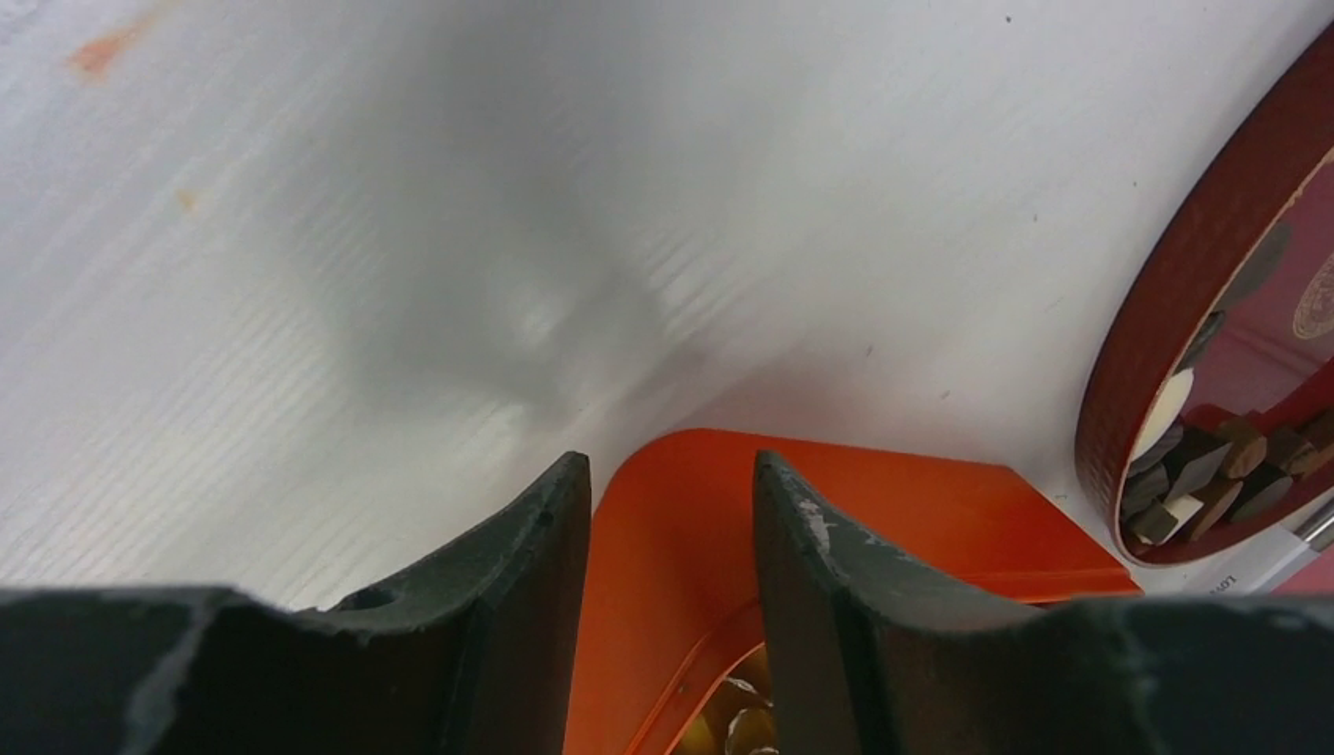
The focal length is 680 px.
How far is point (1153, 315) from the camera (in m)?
0.212
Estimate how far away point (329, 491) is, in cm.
14.1
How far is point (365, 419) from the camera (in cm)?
13.5
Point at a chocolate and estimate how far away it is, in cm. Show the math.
Position in the image: (1193, 463)
Opposite edges: (1165, 496), (1213, 434)
Apparent size = sqrt((1213 - 1165)^2 + (496 - 434)^2) = 78 px
Real size: about 3.3 cm
Distance from the camera = focal length * real size / apparent size = 680 * 3.3 / 78 = 28.8 cm
